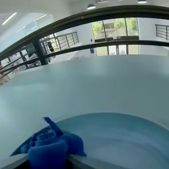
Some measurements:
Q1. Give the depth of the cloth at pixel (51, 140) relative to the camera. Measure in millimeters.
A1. about 76mm

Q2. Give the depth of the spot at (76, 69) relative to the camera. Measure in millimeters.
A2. about 423mm

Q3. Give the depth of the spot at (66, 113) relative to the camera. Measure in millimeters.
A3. about 193mm

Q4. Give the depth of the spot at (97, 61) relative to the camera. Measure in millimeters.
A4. about 475mm

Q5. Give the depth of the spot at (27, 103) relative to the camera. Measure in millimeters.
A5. about 244mm

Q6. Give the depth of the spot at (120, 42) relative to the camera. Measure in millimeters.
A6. about 693mm

